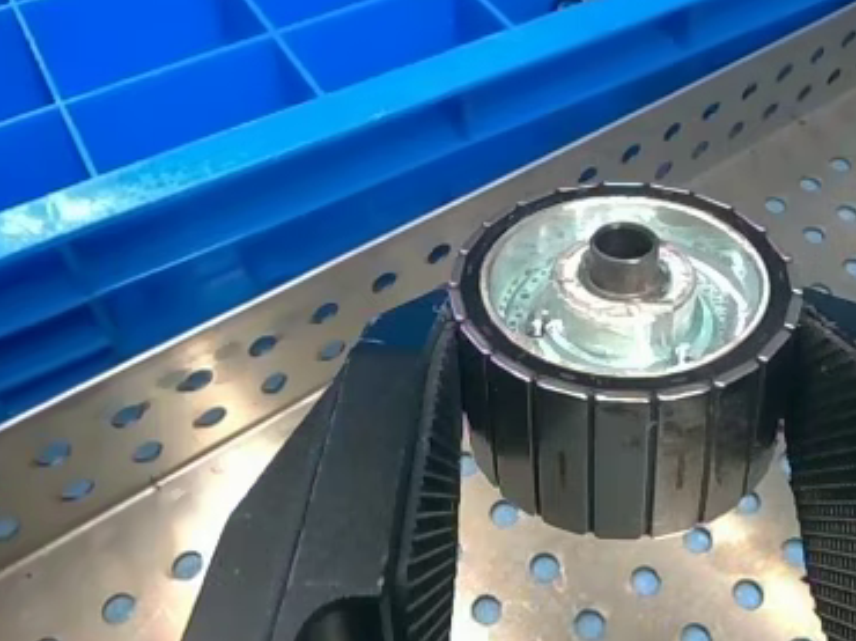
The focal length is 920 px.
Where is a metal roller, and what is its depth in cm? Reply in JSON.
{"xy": [625, 313], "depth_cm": 8.8}
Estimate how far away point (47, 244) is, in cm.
17.3
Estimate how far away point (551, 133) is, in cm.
24.5
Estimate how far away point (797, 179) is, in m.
0.275
